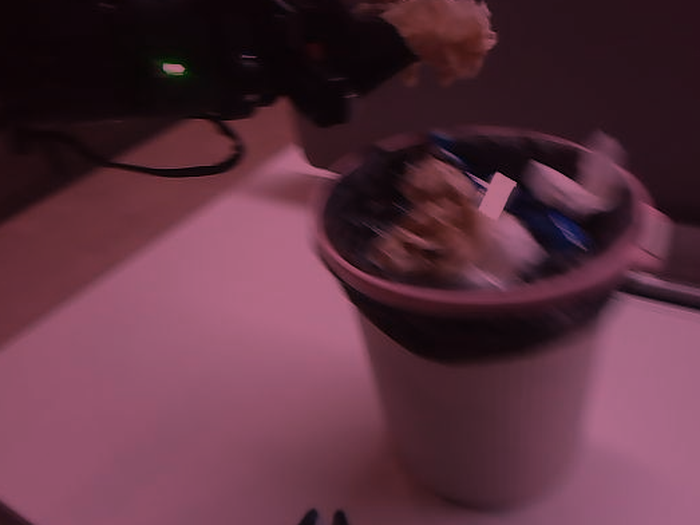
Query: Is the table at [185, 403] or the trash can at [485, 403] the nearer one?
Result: The trash can
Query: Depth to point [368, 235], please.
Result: 0.474 metres
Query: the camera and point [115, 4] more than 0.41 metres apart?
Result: No
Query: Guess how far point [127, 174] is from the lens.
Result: 3.133 metres
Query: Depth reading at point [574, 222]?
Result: 0.449 metres
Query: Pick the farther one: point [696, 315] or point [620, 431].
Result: Point [696, 315]
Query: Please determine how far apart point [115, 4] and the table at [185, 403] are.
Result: 0.528 metres
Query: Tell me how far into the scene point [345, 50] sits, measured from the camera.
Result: 0.263 metres
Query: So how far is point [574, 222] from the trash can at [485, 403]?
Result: 0.150 metres
